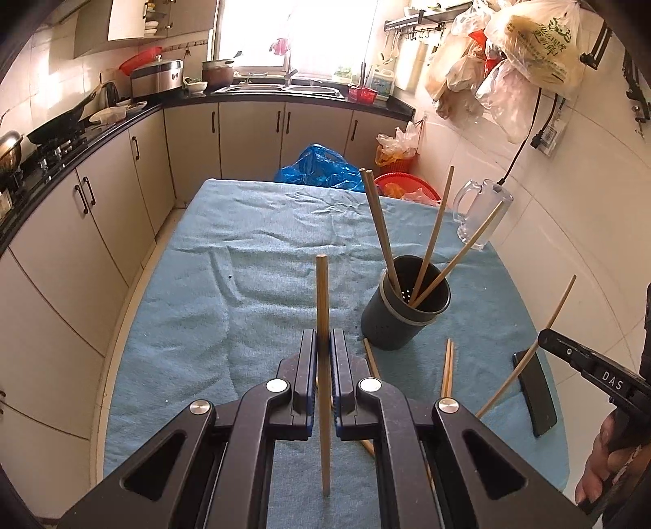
<question>Of the two, the surface at <510, 195> and the surface at <203, 138>, which one is farther back?</question>
<answer>the surface at <203, 138></answer>
<question>Tell me the distance from the viewpoint to the surface at <240, 68>. Give it in millimeters.</question>
<answer>1340 mm</answer>
<question>How distant is the surface at <341, 145> from the surface at <203, 138>, in millimeters?</question>
<answer>817 mm</answer>
<question>Give me the range from the camera to the surface at <250, 151>. Give it in millimeters.</question>
<answer>1301 mm</answer>
<question>Say whether the surface at <341, 145> is located less than 900 mm from the camera that shot this.</question>
<answer>no</answer>
<question>What's the depth to the surface at <143, 188>, in millimeters?</question>
<answer>1027 mm</answer>
<question>How far away from the viewer does the surface at <351, 118> sit, in millimeters?</question>
<answer>1196 mm</answer>
